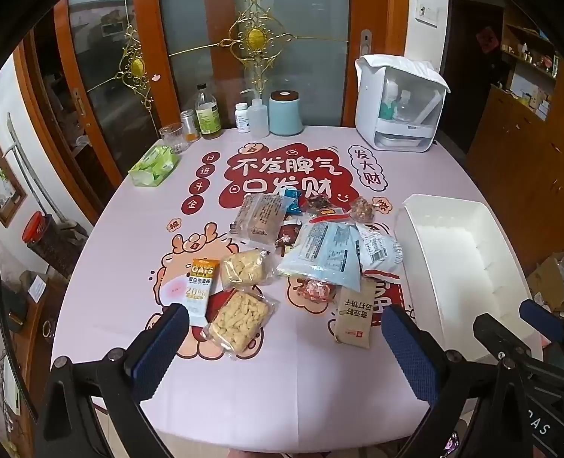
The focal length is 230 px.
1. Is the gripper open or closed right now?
The gripper is open, with its two fingers spread apart.
2. Does the light blue canister near column 285, row 112 appear closer to the camera than the brown cracker pack near column 354, row 316 in this picture? (yes/no)
no
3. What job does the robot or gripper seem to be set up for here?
It seems to be set up to pick up packaged snacks, perhaps to put them in the empty white bin.
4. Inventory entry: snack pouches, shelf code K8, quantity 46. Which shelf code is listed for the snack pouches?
The snack pouches are listed under shelf code K8.
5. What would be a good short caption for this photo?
Packaged snacks on a dining table
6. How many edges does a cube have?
Twelve edges
